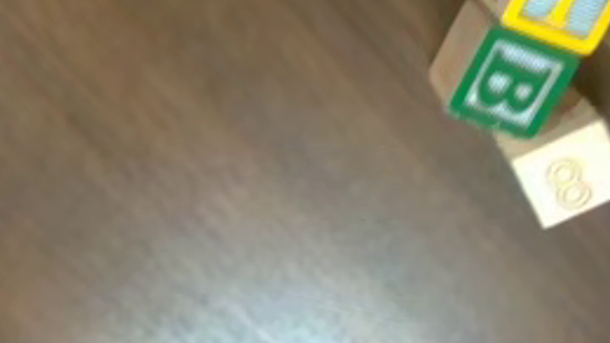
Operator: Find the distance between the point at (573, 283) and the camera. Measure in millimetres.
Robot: about 304 mm
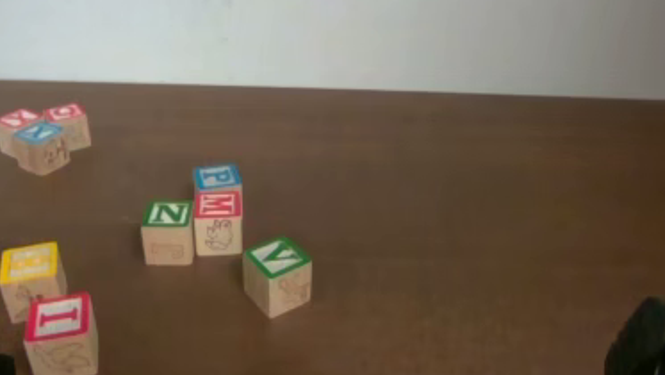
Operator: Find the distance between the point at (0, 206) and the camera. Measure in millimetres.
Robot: about 409 mm
